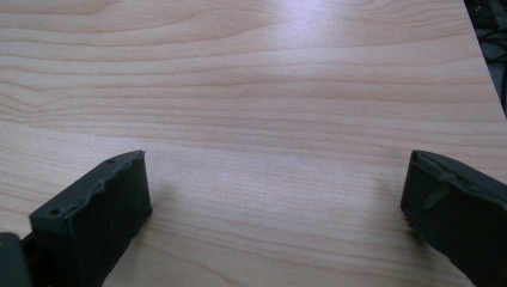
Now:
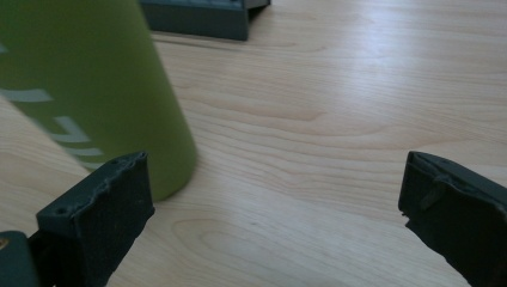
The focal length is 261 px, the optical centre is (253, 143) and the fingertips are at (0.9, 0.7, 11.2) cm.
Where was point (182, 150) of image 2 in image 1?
out of view
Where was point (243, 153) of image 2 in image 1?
out of view
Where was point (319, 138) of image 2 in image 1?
[99, 36]
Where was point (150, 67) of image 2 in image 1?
out of view
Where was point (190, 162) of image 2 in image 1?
out of view
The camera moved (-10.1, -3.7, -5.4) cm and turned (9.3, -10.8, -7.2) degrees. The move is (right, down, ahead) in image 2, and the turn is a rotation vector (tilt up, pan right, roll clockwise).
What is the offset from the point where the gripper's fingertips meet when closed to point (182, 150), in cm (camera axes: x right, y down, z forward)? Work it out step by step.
Match in image 1: out of view, so can't triangulate
Depth ≈ 17.3 cm
Right of the camera = (x - centre x) × depth / focal length = (182 - 253) × 17.3 / 261 = -4.7 cm
Down from the camera = (y - centre y) × depth / focal length = (150 - 143) × 17.3 / 261 = 0.5 cm
Offset = (right, down, depth) - fingertips = (-4.7, 0.5, 17.3) - (0.9, 0.7, 11.2) = (-5.6, -0.2, 6.1) cm
Between the fingers? no
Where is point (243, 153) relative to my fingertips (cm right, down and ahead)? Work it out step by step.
Match in image 1: out of view, so can't triangulate
Depth ≈ 20.8 cm
Right of the camera = (x - centre x) × depth / focal length = (243 - 253) × 20.8 / 261 = -0.8 cm
Down from the camera = (y - centre y) × depth / focal length = (153 - 143) × 20.8 / 261 = 0.8 cm
Offset = (right, down, depth) - fingertips = (-0.8, 0.8, 20.8) - (0.9, 0.7, 11.2) = (-1.7, 0.1, 9.6) cm
Between the fingers? no
